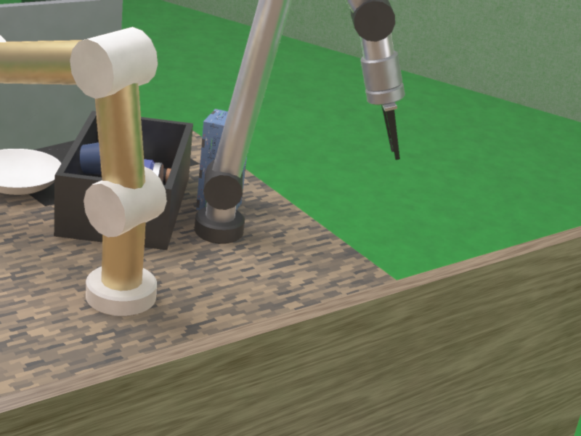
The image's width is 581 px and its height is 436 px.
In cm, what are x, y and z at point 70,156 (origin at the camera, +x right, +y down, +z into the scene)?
(-38.9, -10.9, 178.6)

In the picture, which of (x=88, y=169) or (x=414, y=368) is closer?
(x=414, y=368)

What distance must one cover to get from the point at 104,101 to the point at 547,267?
661mm

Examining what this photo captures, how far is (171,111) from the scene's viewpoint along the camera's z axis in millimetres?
4174

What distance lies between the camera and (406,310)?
44.48 inches

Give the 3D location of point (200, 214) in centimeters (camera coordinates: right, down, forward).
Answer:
(-16.4, -0.6, 183.3)

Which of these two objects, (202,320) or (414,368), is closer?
(414,368)

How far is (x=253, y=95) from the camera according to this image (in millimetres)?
1705

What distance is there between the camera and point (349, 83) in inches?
186.29

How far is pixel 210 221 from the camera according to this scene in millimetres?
1816

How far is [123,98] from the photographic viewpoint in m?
1.450

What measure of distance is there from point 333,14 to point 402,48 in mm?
405

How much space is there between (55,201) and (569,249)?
0.890 meters

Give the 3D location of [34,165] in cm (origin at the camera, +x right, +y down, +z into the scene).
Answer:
(-50.1, -10.3, 197.4)

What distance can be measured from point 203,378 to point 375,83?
0.854 meters

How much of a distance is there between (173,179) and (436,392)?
697 millimetres

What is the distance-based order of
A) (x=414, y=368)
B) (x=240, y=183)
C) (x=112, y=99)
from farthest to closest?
(x=240, y=183)
(x=112, y=99)
(x=414, y=368)

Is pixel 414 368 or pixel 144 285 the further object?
pixel 144 285

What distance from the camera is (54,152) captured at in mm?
2070

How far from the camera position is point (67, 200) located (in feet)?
5.696

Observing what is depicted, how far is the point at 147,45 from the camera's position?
1.459m

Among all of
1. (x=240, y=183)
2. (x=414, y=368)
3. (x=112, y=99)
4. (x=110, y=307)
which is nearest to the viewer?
(x=414, y=368)

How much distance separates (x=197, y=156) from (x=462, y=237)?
1565mm
